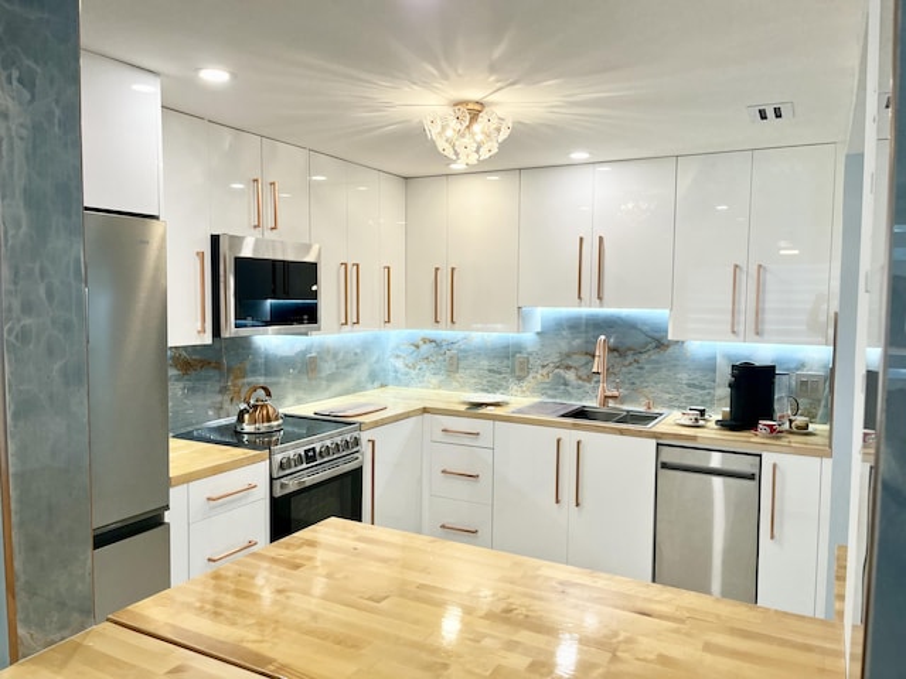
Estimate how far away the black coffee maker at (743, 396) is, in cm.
332.0
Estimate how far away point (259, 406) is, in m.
3.164
